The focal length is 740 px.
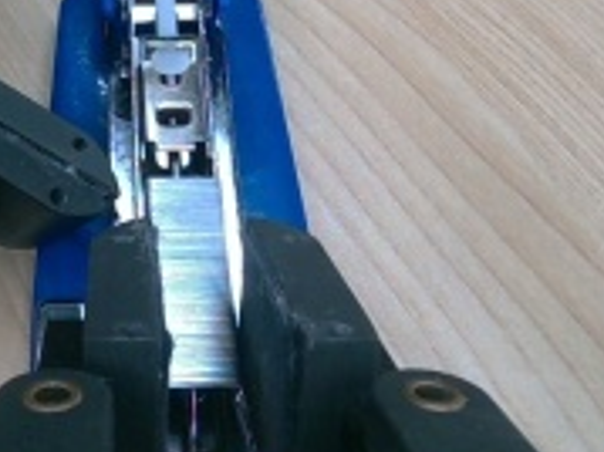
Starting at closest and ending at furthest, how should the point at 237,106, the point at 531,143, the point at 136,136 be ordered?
1. the point at 136,136
2. the point at 237,106
3. the point at 531,143

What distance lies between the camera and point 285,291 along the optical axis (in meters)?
0.082

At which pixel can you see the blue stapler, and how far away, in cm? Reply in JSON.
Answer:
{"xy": [170, 62], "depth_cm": 13.2}

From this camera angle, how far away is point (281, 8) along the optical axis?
0.190 meters

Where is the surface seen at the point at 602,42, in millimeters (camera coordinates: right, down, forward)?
(72, -45, 203)

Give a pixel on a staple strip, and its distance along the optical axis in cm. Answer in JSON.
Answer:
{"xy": [197, 291], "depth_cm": 9.4}

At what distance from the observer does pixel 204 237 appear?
0.318 feet

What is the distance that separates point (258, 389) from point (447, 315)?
8.4 cm

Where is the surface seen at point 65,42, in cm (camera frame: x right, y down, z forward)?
(-5.4, -4.2, 16.2)

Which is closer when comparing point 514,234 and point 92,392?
point 92,392

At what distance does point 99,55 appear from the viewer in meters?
0.160

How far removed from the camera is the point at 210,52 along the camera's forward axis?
14.0cm

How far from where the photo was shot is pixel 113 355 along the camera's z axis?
0.229ft

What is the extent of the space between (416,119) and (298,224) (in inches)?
1.87

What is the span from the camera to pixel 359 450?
7.4cm

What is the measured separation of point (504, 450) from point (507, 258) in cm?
10.9

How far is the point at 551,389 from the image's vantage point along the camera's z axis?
16.0 cm

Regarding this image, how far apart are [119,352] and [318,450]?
2.3cm

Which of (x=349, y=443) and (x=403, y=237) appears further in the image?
(x=403, y=237)
